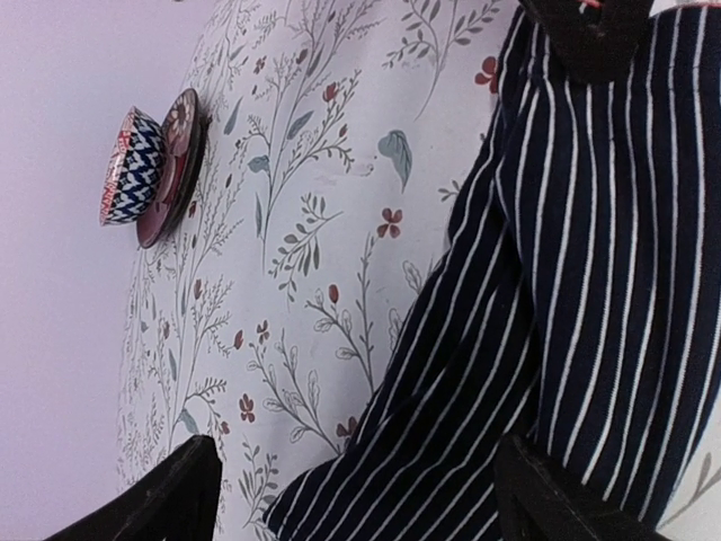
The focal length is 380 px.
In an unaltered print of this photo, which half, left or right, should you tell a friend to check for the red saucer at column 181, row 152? Left
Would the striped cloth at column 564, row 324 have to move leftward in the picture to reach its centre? Yes
